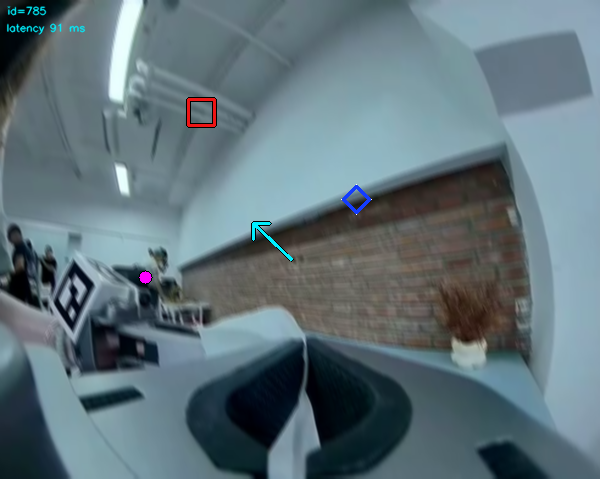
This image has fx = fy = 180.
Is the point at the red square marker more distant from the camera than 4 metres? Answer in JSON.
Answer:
{"answer": false}
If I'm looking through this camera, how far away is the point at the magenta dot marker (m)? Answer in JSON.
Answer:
{"answer_m": 1.24}
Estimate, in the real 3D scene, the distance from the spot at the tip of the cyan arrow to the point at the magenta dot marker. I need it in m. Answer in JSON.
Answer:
{"answer_m": 1.01}
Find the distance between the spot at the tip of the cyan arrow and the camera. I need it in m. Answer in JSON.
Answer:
{"answer_m": 1.38}
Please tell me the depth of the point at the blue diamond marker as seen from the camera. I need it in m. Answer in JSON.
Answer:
{"answer_m": 0.83}
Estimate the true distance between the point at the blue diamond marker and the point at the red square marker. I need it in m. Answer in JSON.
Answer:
{"answer_m": 2.02}
